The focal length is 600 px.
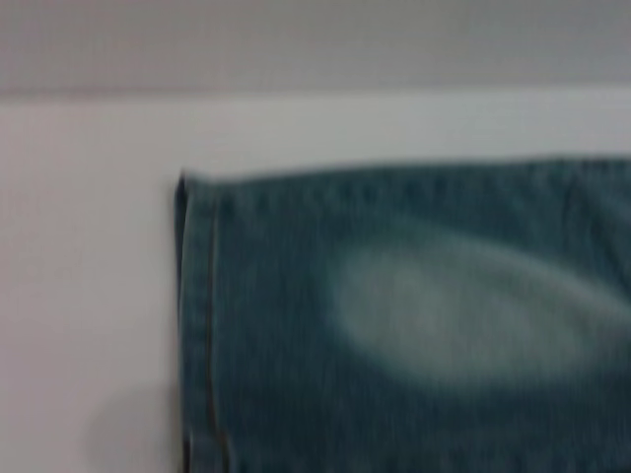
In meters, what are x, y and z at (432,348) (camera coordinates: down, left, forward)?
(0.057, -0.064, 0.313)

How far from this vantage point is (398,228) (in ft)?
1.19

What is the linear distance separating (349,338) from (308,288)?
0.04 meters

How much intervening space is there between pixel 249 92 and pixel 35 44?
0.442ft

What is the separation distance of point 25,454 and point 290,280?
146 mm

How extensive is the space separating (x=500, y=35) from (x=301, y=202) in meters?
0.20

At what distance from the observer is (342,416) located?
28.1 cm

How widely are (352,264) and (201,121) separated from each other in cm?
15.6

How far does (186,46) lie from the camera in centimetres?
37.7

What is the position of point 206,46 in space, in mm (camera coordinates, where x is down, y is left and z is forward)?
(-121, 64, 381)

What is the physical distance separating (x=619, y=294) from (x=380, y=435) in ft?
0.59

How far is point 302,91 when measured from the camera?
1.403 ft

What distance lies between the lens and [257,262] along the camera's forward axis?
33.0 centimetres

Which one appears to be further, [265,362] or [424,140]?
[424,140]

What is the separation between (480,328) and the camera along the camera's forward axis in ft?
1.07

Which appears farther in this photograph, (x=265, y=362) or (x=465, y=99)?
(x=465, y=99)

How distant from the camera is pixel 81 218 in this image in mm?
338

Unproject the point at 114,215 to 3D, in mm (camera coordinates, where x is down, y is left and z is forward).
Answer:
(-14, 110, 343)

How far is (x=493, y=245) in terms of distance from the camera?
36.4cm

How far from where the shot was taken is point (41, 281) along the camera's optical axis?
0.31 m

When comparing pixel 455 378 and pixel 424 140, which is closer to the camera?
pixel 455 378
